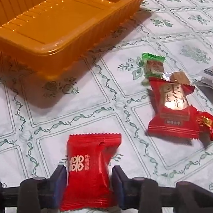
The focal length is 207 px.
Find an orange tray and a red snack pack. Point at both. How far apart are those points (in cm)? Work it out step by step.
Orange tray: pixel (51, 12), depth ≈ 31.7 cm
Red snack pack: pixel (88, 171), depth ≈ 14.7 cm
Gap in the image plane ≈ 22.9 cm
Depth gap = 31.7 - 14.7 = 17.0 cm
Distance = √(gap in the image plane² + depth gap²) = √(22.9² + 17.0²) = 28.5 cm
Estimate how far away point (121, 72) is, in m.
0.242
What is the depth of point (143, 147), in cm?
19.0
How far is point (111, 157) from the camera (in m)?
0.178
